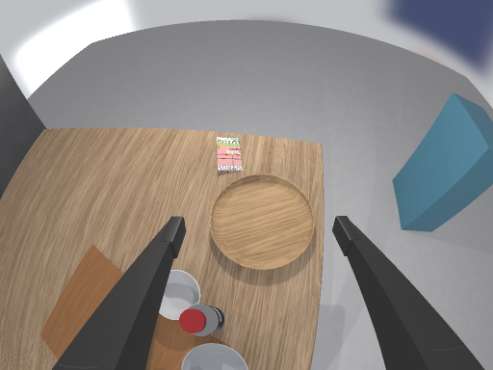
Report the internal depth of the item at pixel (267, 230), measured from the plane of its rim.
about 0.016 m

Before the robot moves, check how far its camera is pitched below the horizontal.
about 57°

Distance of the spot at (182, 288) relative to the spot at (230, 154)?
about 0.317 m

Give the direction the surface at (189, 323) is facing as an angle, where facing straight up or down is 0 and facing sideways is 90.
about 0°

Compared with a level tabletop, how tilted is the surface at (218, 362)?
about 0°

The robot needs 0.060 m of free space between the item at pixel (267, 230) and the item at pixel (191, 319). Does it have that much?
yes

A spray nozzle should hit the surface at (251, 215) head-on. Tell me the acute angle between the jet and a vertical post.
about 0°

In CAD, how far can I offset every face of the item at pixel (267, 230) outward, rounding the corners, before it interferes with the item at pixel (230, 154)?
about 0.035 m

